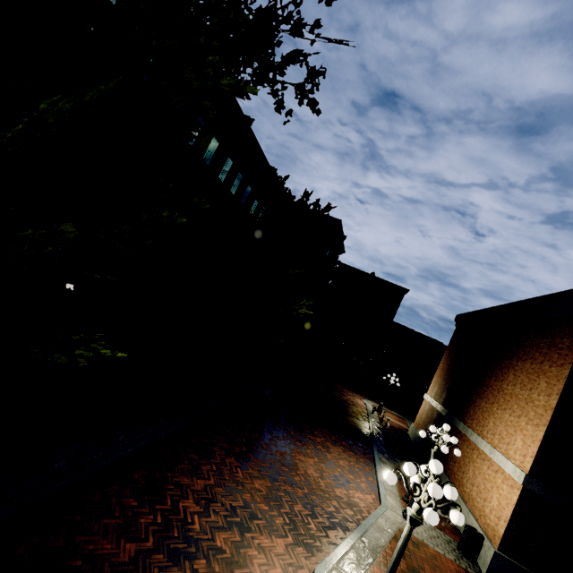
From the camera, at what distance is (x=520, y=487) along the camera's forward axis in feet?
31.5

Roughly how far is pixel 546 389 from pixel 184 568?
41.2 feet

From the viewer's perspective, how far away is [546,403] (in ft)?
33.2

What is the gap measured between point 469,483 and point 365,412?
11.7m

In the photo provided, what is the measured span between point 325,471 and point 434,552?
4080 mm

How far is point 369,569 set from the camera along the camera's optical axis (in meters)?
7.33

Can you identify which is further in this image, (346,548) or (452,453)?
(452,453)

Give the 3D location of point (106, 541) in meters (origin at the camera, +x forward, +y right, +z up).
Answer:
(5.25, -3.31, -4.67)

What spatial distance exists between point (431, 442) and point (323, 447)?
358 inches

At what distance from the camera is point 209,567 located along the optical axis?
18.6 feet

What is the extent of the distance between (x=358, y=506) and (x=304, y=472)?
211 centimetres

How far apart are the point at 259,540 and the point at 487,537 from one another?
8716 mm

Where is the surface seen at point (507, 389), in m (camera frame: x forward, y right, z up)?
(12.77, 9.84, -4.61)

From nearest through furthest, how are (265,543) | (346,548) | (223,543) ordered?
(223,543) < (265,543) < (346,548)

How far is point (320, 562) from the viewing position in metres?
6.79

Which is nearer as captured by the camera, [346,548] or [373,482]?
[346,548]

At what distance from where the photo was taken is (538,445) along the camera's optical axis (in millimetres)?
9648

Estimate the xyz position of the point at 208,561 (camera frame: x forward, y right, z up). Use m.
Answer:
(5.75, -1.57, -5.53)

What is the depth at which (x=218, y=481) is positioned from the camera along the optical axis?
8078 mm

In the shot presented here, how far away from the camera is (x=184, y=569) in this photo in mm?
5402

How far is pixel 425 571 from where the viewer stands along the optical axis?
8.23 meters

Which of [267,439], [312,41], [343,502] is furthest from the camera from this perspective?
[267,439]

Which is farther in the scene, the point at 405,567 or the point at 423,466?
the point at 405,567
